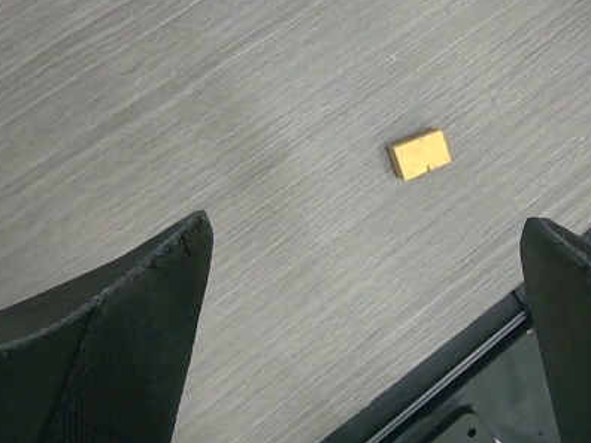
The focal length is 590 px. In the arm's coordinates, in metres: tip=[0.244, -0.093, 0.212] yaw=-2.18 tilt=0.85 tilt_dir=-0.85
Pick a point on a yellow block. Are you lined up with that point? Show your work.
Yellow block: pixel (418, 155)
Spot straight below the gripper: (284, 164)
Offset right in the image ~ 0.078 m
Offset up in the image ~ 0.005 m
Image right, in the arm's axes = (cos(yaw), sin(yaw)) = (cos(-2.18), sin(-2.18)) = (-0.572, -0.820)
Image up, in the arm's axes = (-sin(yaw), cos(yaw)) = (0.820, -0.572)
Move = offset right * image right + offset up * image up = 0.078 * (-0.572, -0.820) + 0.005 * (0.820, -0.572) = (-0.041, -0.067) m
New position = tip + move = (0.244, -0.093) + (-0.041, -0.067) = (0.203, -0.160) m
Length of the move = sqrt((-0.041)**2 + (-0.067)**2) = 0.079 m
Lined up (within 0.02 m)? 0.079 >= 0.02, so no
